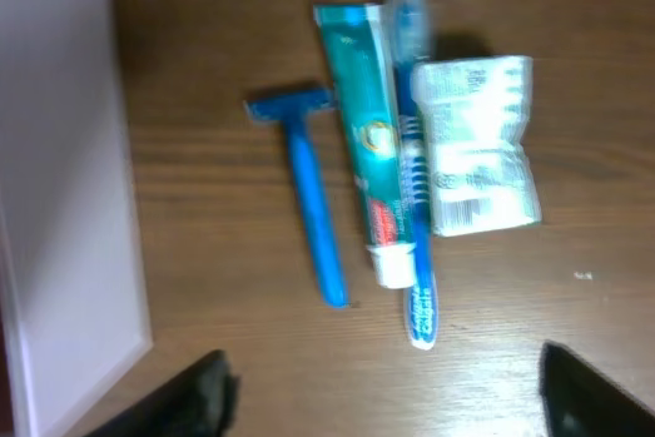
Query: How far to the left or right of where the gripper is pointing is the toothpaste tube @ column 350, row 23?
Result: left by 1.1 cm
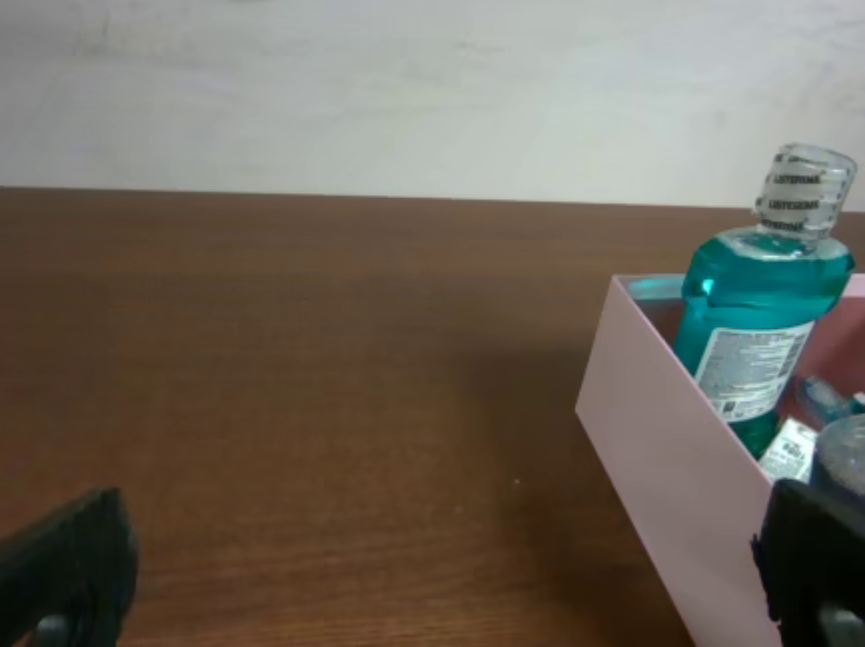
Query: How far to the left or right of where the gripper is pointing is the bottle @ column 768, row 274?
A: right by 13.6 cm B: left by 13.6 cm
Result: A
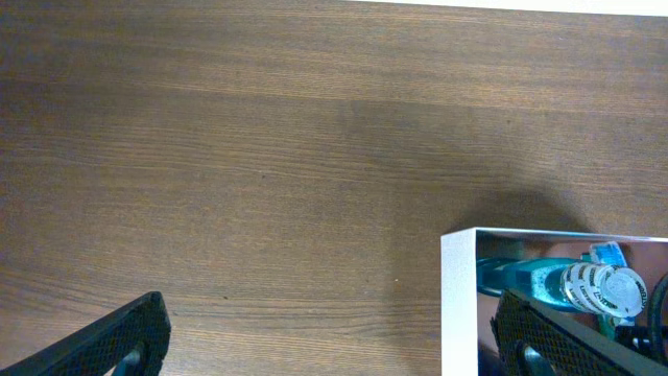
Query: How far to the left or right of where the gripper is pointing is the bottle @ column 578, row 286?
A: left by 16.3 cm B: right by 16.3 cm
Result: B
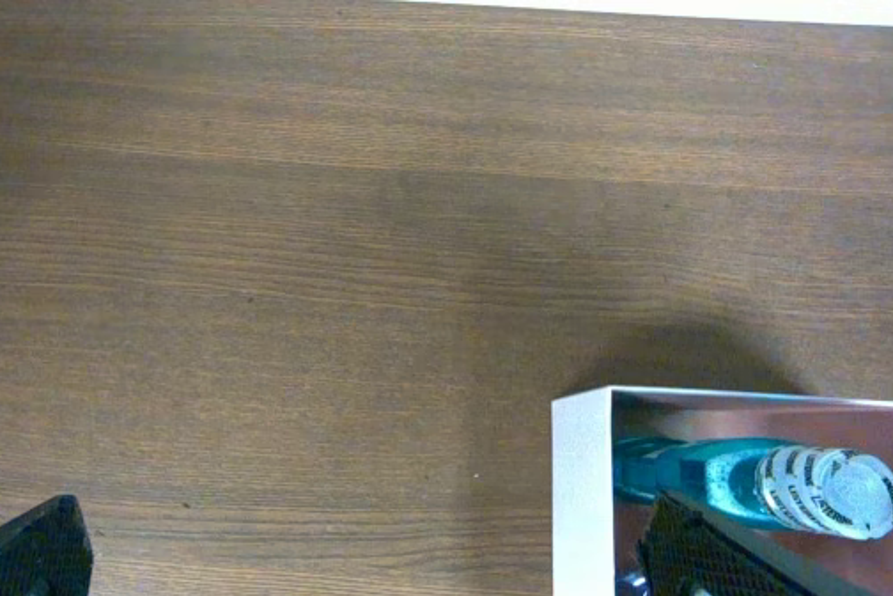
Query: How far to the left or right of where the gripper is pointing is the bottle?
A: left by 15.8 cm B: right by 15.8 cm
Result: B
